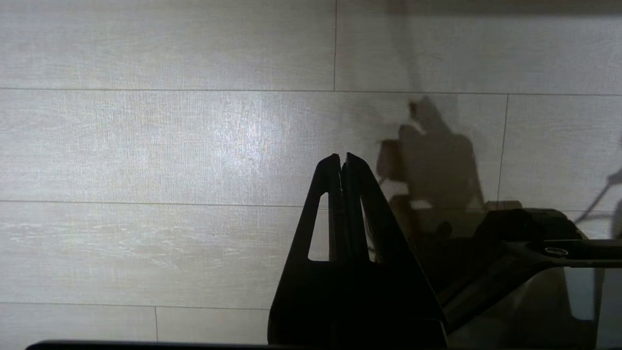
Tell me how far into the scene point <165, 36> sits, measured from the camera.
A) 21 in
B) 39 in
A) 21 in
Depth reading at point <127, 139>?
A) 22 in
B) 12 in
A) 22 in
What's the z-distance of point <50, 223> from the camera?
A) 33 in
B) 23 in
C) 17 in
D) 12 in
B) 23 in
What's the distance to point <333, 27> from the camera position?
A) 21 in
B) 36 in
A) 21 in
